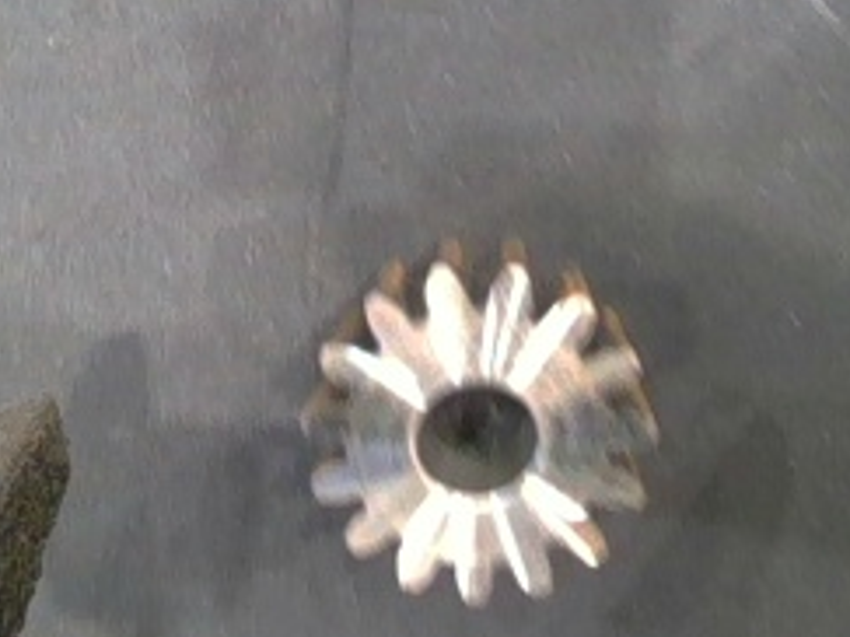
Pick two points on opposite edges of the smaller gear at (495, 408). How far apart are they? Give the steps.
True span ≈ 3.9 cm
Edges: (396, 544), (586, 285)
Span in the image = √((586 − 396)² + (544 − 285)²) = 321 px
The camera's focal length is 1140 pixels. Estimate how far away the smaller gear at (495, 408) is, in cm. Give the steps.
Depth = focal length × true span ÷ span in the image = 1140 × 3.9 ÷ 321 = 13.9 cm
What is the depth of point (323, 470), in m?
0.139
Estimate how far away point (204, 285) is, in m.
0.159
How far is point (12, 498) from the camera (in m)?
0.112
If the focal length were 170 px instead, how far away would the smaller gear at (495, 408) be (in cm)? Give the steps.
Depth = focal length × true span ÷ span in the image = 170 × 3.9 ÷ 321 = 2.1 cm
